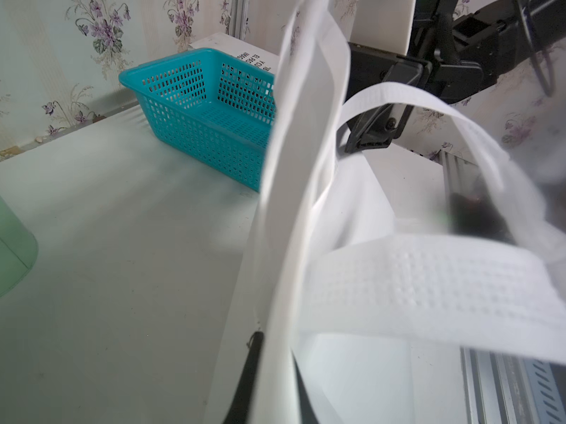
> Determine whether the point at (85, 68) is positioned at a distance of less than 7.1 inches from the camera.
No.
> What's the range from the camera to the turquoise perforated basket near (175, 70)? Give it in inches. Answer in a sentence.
The distance between the lens and the turquoise perforated basket near (175, 70) is 18.4 inches.
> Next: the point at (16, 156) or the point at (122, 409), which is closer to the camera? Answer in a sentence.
Depth-wise, of the point at (16, 156) and the point at (122, 409), the nearer is the point at (122, 409).
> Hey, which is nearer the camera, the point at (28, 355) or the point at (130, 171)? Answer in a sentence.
Weighing the point at (28, 355) against the point at (130, 171) for camera distance, the nearer is the point at (28, 355).
